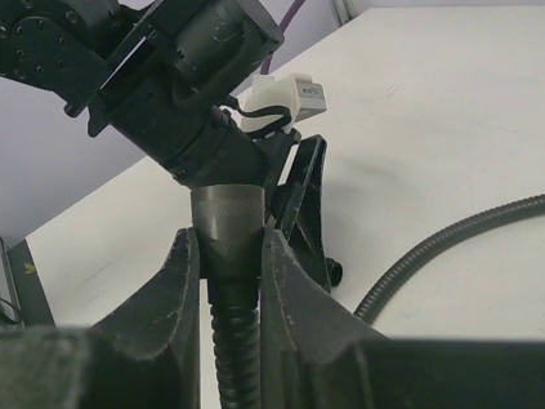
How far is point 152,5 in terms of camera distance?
0.294 metres

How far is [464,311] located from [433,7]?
608 mm

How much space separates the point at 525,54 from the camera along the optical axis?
1.885 feet

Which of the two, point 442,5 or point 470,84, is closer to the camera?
point 470,84

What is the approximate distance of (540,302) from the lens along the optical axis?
329 mm

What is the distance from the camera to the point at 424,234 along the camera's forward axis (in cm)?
41.4

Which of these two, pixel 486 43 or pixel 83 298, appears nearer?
pixel 83 298

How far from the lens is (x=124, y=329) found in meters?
0.078

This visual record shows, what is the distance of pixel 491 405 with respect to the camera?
33mm

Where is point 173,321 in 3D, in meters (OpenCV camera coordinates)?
(-0.016, 0.019, 0.082)

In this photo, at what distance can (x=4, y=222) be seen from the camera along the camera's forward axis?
2.479 ft

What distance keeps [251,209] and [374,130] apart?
0.453 m

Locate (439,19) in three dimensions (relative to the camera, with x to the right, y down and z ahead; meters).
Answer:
(0.248, -0.274, 0.748)

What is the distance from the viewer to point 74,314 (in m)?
0.510

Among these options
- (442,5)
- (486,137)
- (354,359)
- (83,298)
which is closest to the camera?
(354,359)

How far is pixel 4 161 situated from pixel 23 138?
4.5 cm

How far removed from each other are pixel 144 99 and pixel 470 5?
0.628 m

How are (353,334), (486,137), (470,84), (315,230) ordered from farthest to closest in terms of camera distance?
(470,84) → (486,137) → (315,230) → (353,334)

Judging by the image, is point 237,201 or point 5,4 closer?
point 237,201

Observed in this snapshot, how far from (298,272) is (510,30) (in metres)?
0.644

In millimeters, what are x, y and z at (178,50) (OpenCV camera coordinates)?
(-55, -90, 287)

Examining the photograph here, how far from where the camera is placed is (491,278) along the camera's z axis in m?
0.358

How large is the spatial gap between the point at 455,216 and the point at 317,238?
12.2cm
